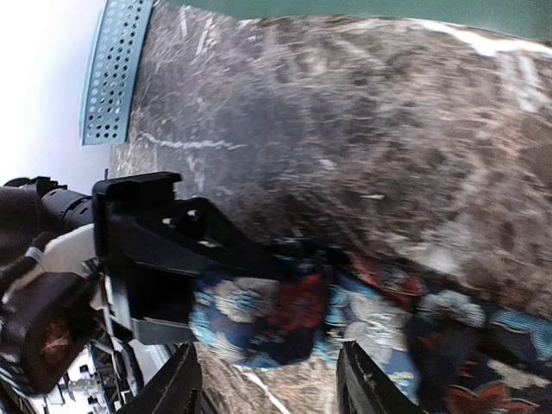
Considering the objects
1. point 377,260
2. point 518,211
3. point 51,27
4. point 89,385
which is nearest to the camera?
point 518,211

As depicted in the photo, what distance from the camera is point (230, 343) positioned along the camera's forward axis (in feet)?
0.370

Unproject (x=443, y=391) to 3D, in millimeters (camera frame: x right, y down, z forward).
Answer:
(65, 68, 82)

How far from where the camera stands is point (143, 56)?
16.37 inches

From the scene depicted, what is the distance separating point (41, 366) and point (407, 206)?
0.509ft

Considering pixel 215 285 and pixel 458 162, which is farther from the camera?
pixel 215 285

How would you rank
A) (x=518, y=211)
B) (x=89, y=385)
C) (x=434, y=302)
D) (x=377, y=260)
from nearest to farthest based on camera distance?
(x=518, y=211) → (x=434, y=302) → (x=377, y=260) → (x=89, y=385)

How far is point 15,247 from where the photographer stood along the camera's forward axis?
13.2 cm

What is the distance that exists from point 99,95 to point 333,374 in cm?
49.9

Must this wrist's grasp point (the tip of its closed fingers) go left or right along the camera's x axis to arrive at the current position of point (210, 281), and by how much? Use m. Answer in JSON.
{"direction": "left", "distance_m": 0.024}

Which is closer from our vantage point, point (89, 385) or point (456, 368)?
point (456, 368)

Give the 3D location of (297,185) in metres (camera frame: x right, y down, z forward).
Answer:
(0.016, -0.012, 0.156)

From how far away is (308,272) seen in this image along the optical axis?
0.406 ft

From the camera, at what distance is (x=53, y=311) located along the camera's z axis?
86 millimetres

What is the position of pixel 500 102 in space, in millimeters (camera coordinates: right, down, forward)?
(81, -37, 76)

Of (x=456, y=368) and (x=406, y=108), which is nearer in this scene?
(x=456, y=368)

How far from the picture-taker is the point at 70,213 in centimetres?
16.7

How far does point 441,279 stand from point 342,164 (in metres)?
0.067

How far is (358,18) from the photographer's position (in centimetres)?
11.9

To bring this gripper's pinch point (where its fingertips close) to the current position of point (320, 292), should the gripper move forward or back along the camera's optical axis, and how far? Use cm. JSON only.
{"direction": "forward", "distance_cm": 3.1}

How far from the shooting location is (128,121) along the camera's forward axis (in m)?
0.467

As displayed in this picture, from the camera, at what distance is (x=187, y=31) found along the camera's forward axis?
273 mm

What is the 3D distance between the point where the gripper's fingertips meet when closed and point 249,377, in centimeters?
13.1

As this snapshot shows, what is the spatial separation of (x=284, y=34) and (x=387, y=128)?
0.095m

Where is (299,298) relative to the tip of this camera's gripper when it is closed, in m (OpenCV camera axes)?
(0.013, -0.014, 0.025)

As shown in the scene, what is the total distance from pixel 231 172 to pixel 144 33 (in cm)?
38.4

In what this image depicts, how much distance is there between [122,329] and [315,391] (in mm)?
117
